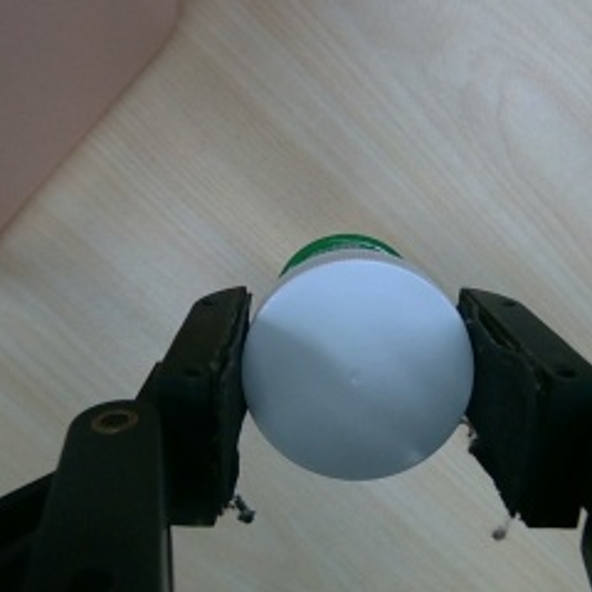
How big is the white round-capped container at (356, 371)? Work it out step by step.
Real size ≈ 3.6 cm
Edges: (267, 300), (447, 435)
Size in pixels = √((447 - 267)² + (435 - 300)²) = 225 px
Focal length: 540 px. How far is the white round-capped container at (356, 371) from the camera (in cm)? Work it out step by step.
Distance from the camera = focal length × real size / size in pixels = 540 × 3.6 / 225 = 8.6 cm
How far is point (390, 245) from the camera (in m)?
0.204
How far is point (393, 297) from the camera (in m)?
0.082
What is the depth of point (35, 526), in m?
0.063
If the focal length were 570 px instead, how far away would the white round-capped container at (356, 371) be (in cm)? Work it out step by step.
Distance from the camera = focal length × real size / size in pixels = 570 × 3.6 / 225 = 9.1 cm
